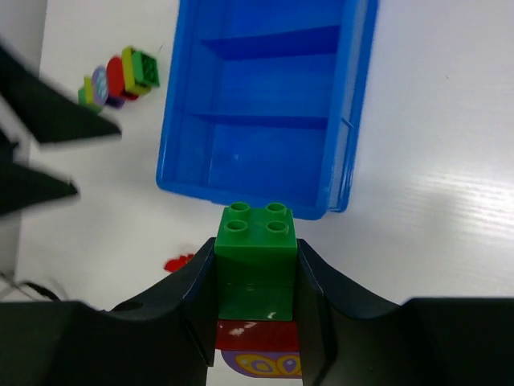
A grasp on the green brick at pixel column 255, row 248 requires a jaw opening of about 3.1 cm.
